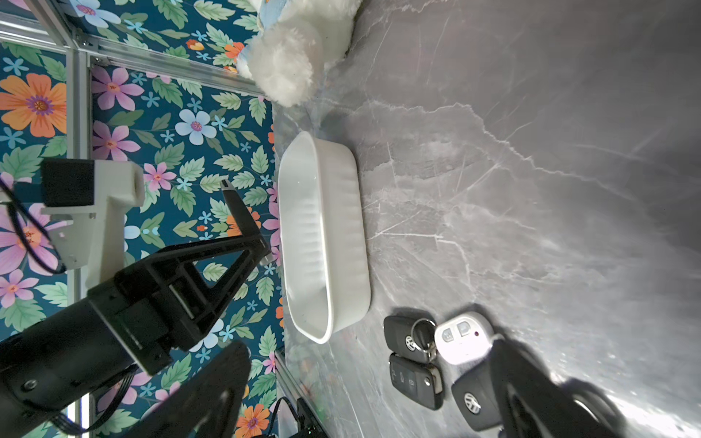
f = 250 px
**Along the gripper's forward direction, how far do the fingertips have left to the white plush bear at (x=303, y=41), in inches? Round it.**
around 8in

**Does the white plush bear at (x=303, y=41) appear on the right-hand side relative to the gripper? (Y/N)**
N

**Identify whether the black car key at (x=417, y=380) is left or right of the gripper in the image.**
right

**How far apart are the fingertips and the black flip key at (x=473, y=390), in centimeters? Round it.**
around 14cm

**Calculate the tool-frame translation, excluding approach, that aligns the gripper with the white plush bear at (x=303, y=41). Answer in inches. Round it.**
2in left; 5in up

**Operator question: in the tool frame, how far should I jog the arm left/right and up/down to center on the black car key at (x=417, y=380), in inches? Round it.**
2in right; 6in down

